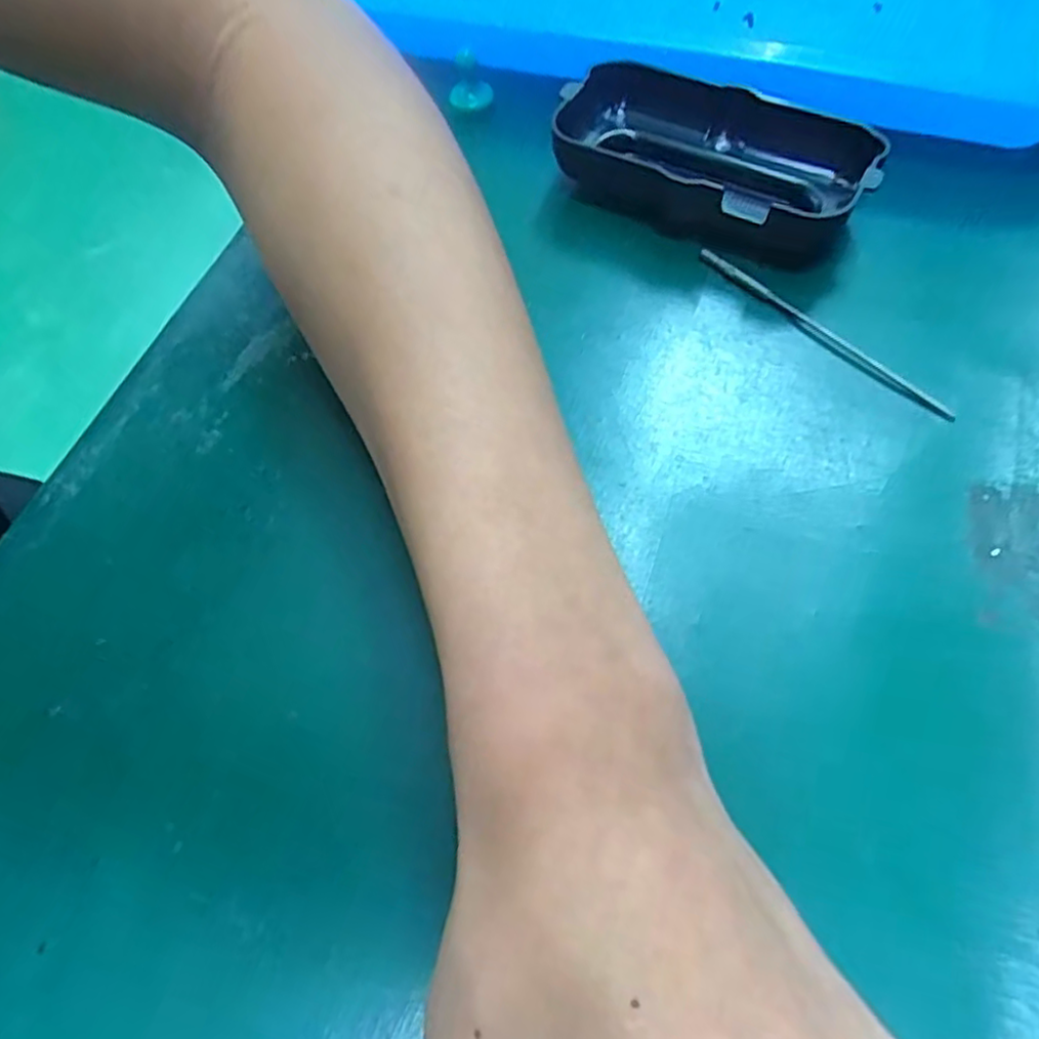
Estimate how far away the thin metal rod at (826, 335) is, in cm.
22.6
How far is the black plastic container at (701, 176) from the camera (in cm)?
25.0
